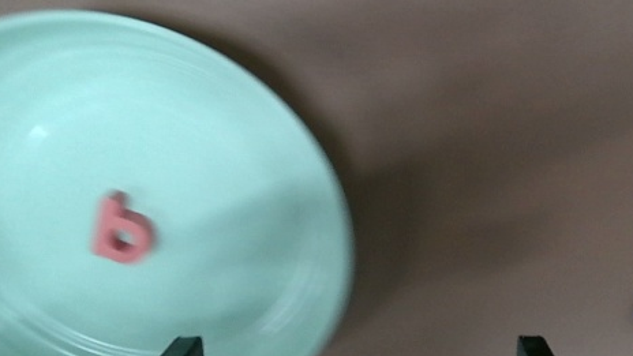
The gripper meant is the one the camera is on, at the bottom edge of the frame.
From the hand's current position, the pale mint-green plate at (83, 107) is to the left.
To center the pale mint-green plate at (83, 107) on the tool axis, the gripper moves 0.121 m to the left and 0.074 m up.
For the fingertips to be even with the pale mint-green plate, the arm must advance 0.062 m.
